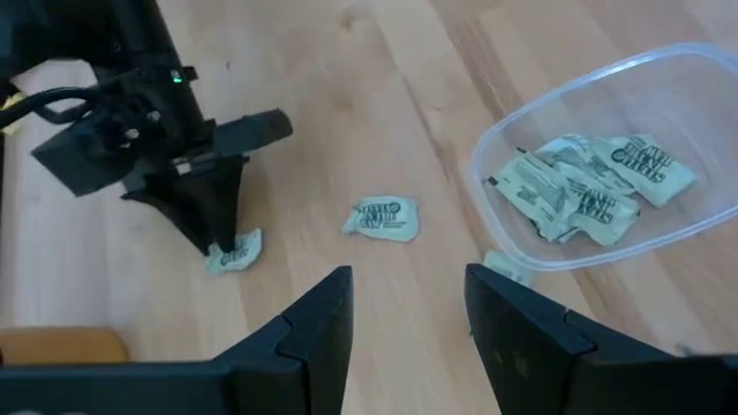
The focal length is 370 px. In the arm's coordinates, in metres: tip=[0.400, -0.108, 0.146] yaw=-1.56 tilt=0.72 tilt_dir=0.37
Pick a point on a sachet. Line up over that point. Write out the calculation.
Sachet: at (233, 254)
Going straight down, the gripper lands at: (457, 309)
Gap right in the image ~ -0.182 m
Gap up in the image ~ 0.050 m
Image right, in the arm's axes = (cos(yaw), sin(yaw)) = (cos(-1.56), sin(-1.56)) = (0.011, -1.000)
Image up, in the arm's axes = (-sin(yaw), cos(yaw)) = (1.000, 0.011)
Move = gap right * image right + gap up * image up = -0.182 * (0.011, -1.000) + 0.050 * (1.000, 0.011) = (0.048, 0.183) m
New position = tip + move = (0.400, -0.108) + (0.048, 0.183) = (0.448, 0.075) m
Length of the move = sqrt(0.048**2 + 0.183**2) = 0.189 m
Already lined up (within 0.02 m)? 0.189 >= 0.02, so no
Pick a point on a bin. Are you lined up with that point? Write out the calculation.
Bin: at (680, 213)
Going straight down, the gripper lands at: (457, 309)
Gap right in the image ~ 0.136 m
Gap up in the image ~ 0.052 m
Image right, in the arm's axes = (cos(yaw), sin(yaw)) = (cos(-1.56), sin(-1.56)) = (0.011, -1.000)
Image up, in the arm's axes = (-sin(yaw), cos(yaw)) = (1.000, 0.011)
Move = gap right * image right + gap up * image up = 0.136 * (0.011, -1.000) + 0.052 * (1.000, 0.011) = (0.053, -0.135) m
New position = tip + move = (0.400, -0.108) + (0.053, -0.135) = (0.453, -0.243) m
Length of the move = sqrt(0.053**2 + (-0.135)**2) = 0.145 m
Lined up (within 0.02 m)? 0.145 >= 0.02, so no
